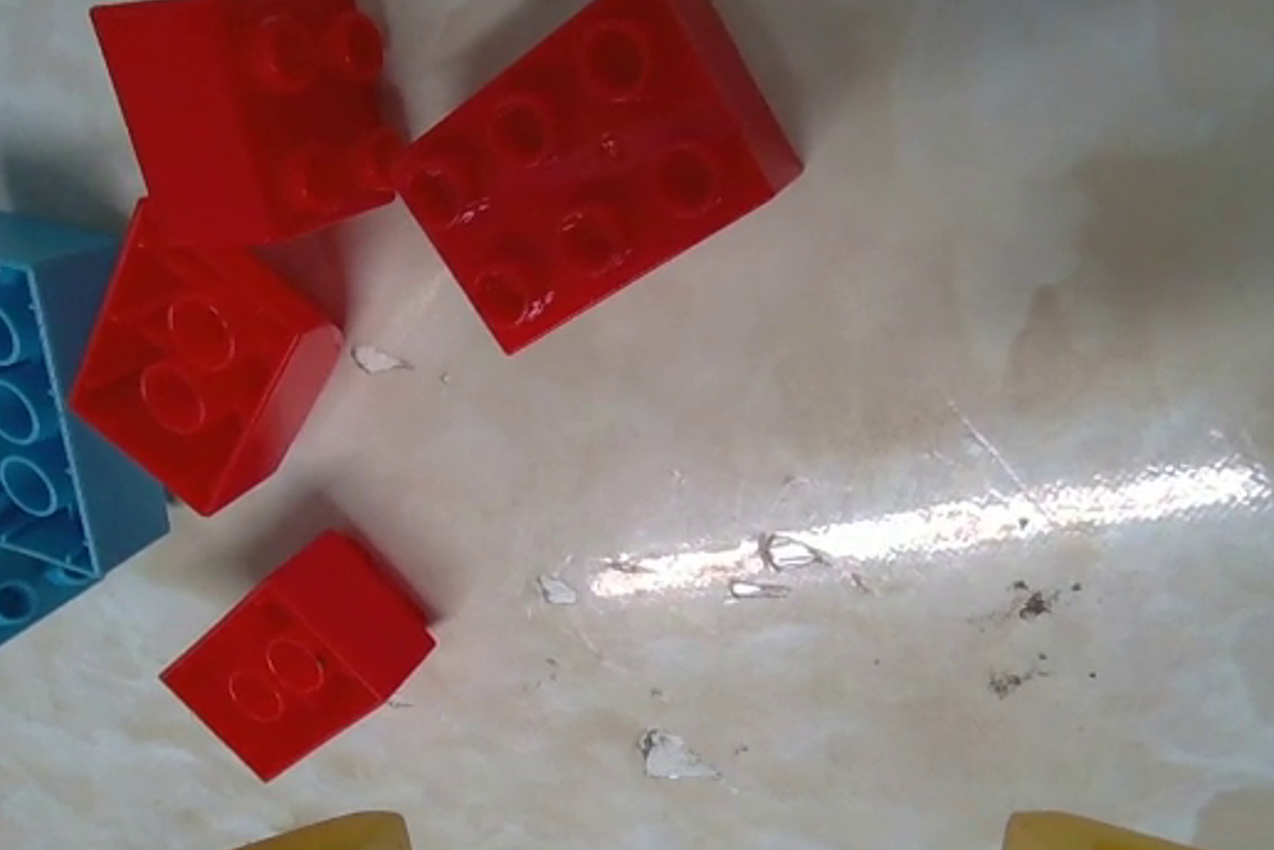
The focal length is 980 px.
Q1. How much jaw opening does the red lego at pixel (628, 137) require, in centimetres? Leave out the unit.
A1. 3.1

Q2. Length of the red lego at pixel (628, 137), in centimetres? Leave out the unit.
A2. 4.9

Q3. i need the depth for the red lego at pixel (628, 137)
Report lengths in centimetres. Leave out the unit.
A3. 12.4

